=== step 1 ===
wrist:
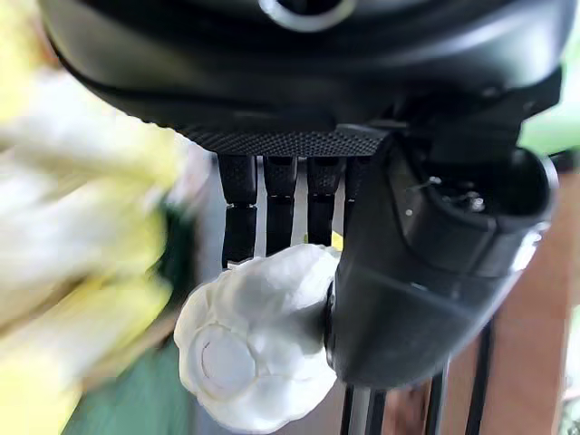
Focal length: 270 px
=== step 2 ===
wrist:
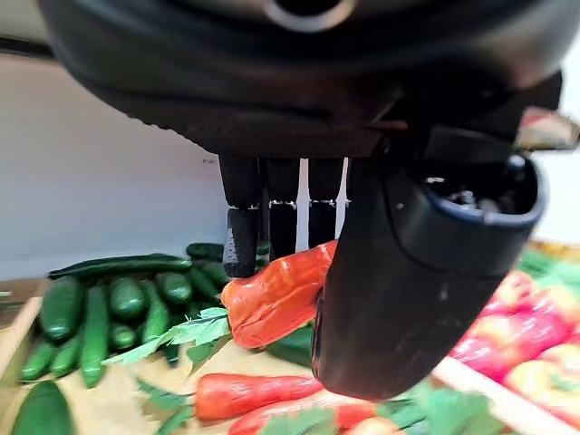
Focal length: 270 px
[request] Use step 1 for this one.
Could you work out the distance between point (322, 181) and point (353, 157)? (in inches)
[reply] 1.0 in.
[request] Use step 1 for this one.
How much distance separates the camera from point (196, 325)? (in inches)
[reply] 3.9 in.
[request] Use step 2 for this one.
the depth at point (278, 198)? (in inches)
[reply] 5.8 in.
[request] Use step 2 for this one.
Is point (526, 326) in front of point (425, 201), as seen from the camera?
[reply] No.
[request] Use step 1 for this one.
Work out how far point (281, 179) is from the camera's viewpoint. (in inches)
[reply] 6.2 in.
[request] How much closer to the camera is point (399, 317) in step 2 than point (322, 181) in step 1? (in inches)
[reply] 2.9 in.
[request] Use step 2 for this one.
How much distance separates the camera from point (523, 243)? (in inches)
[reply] 2.5 in.
